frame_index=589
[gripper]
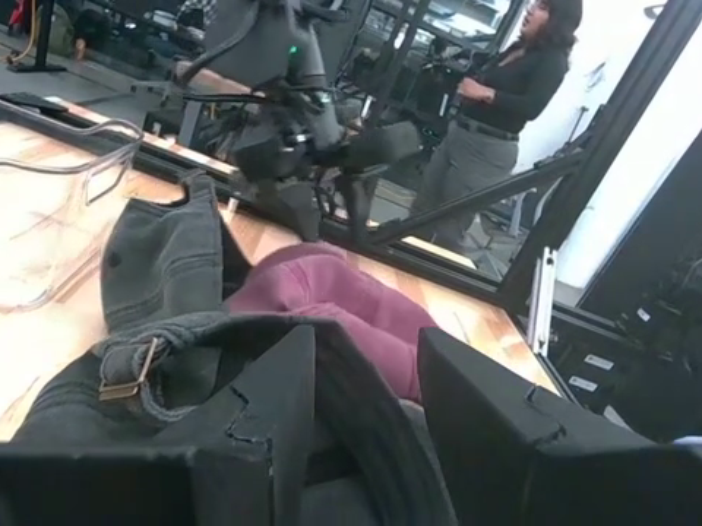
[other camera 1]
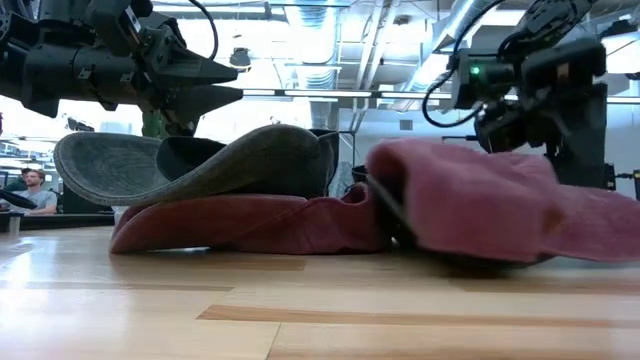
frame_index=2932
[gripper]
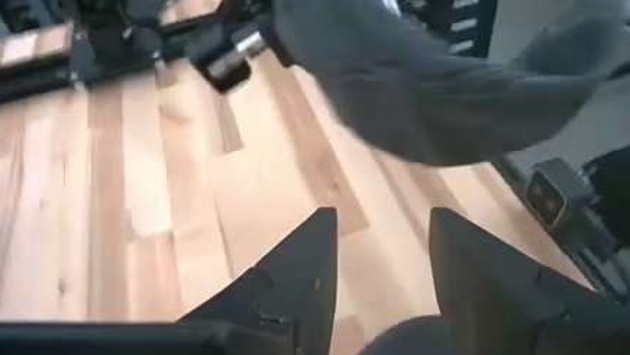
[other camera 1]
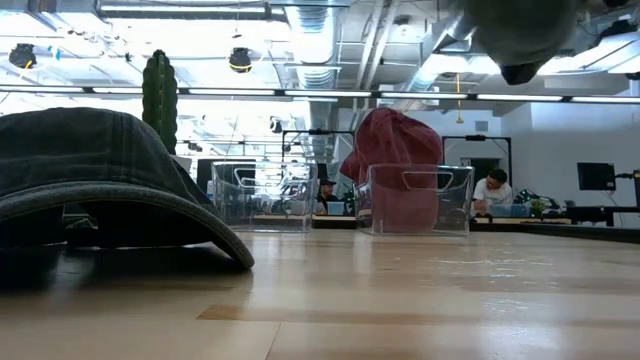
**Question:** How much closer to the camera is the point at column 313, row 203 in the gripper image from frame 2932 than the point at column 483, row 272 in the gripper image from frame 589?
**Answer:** 28.9cm.

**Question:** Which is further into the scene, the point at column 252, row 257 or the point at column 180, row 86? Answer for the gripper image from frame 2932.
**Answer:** The point at column 180, row 86.

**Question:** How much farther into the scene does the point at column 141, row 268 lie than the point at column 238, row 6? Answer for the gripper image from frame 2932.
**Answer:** 9.5cm.

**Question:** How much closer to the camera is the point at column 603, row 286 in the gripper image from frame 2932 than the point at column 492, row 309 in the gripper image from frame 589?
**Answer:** 31.6cm.

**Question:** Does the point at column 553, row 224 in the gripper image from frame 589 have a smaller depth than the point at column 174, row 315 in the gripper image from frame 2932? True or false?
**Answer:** False.

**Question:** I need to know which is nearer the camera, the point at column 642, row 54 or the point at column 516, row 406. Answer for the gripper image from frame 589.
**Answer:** The point at column 516, row 406.

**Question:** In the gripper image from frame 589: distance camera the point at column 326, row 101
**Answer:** 39.4cm.

